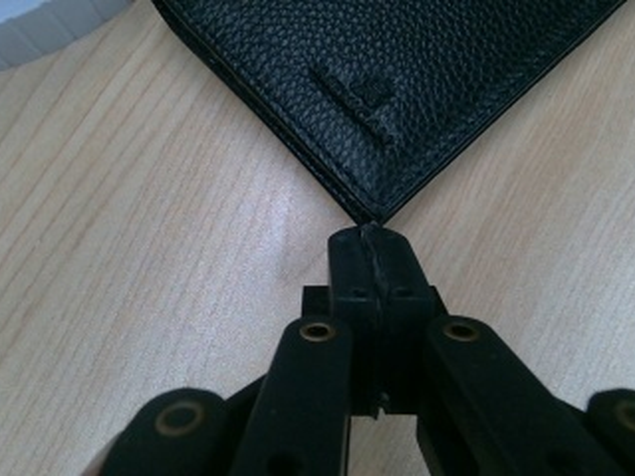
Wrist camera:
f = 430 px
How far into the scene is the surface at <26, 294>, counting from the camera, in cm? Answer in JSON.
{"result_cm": 11.5}
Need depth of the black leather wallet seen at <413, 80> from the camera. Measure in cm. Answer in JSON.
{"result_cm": 11.3}
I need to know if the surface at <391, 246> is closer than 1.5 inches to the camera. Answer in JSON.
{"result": false}
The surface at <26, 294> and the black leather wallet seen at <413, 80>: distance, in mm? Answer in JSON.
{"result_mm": 118}
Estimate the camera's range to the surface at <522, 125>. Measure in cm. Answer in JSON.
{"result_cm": 12.5}
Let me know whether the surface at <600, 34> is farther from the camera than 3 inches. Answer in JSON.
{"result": true}
